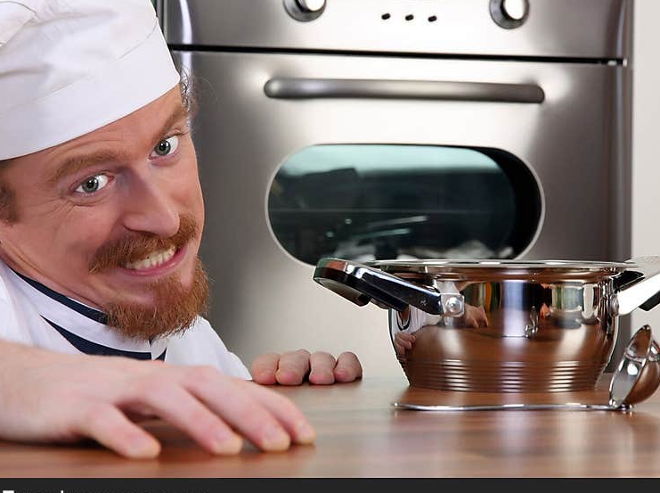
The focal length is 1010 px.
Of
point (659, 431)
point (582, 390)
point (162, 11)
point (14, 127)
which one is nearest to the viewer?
point (659, 431)

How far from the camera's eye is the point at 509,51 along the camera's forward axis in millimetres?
1571

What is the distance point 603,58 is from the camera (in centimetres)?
161

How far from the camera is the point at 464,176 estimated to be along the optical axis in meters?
1.58

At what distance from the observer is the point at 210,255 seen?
1466mm

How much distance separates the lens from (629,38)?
5.29ft

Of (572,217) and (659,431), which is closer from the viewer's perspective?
(659,431)

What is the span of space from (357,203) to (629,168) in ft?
1.46

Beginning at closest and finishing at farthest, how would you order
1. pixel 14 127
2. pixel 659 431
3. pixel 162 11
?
pixel 659 431 < pixel 14 127 < pixel 162 11

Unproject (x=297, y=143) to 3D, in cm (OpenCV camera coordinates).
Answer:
(-5, -15, 149)

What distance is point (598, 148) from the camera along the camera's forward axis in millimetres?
1596

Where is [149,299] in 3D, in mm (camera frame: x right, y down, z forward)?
(-219, 65, 1217)

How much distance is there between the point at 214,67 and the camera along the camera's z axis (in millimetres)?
1466

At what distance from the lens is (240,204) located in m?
1.47

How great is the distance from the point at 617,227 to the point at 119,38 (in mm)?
878

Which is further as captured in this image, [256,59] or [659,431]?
[256,59]

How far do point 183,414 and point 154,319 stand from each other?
795 millimetres

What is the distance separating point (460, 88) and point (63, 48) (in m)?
0.68

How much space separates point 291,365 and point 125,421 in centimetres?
46

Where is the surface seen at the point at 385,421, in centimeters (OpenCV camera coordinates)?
(3, 10, 55)

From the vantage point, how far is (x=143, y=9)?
1133 mm

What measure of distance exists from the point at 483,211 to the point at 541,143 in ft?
0.45
